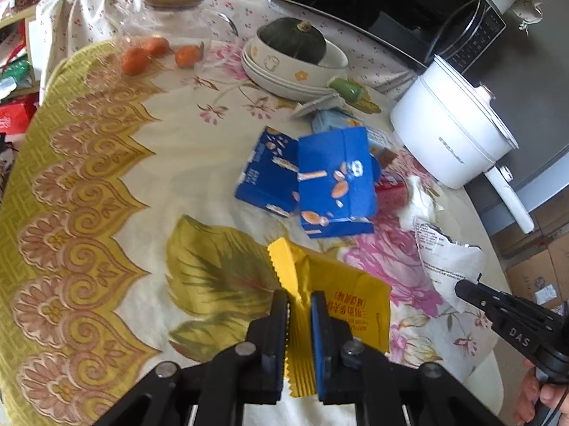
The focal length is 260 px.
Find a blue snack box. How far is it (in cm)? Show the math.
Position in the image: (268, 178)
Edge pixels: (247, 160), (297, 180)
Size in the image = √((297 − 247)² + (180 − 160)²) = 54 px
Real size ≈ 5.2 cm
Distance from the camera = focal length × real size ÷ size in the image = 260 × 5.2 ÷ 54 = 25.0 cm
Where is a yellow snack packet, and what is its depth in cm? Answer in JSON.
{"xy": [356, 298], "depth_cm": 15.0}
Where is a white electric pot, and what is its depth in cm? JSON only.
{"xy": [447, 123], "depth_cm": 33.5}
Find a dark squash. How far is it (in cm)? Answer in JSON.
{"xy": [294, 36], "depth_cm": 26.9}
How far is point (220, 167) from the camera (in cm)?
24.2
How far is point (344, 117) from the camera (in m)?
0.309
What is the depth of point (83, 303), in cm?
13.5
